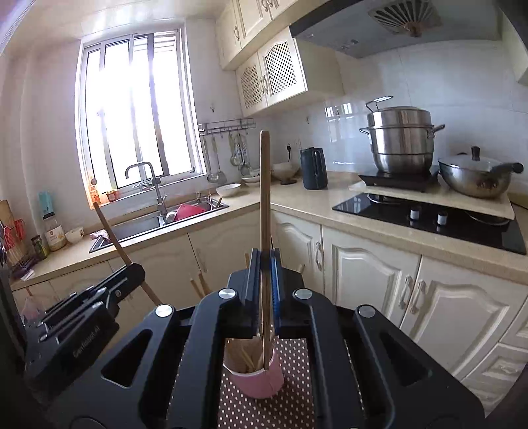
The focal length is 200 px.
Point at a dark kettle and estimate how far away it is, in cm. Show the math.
Location: (313, 168)
Edges: (301, 170), (326, 167)
Apparent size = √((326 - 301)² + (170 - 167)²) = 25 px
Physical size ≈ 14.4 cm
Distance = focal length · physical size / apparent size = 200 · 14.4 / 25 = 115.2 cm
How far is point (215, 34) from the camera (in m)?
1.29
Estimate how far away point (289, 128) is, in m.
1.61
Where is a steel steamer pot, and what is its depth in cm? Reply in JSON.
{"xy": [401, 139], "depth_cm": 57.3}
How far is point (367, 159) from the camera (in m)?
1.12
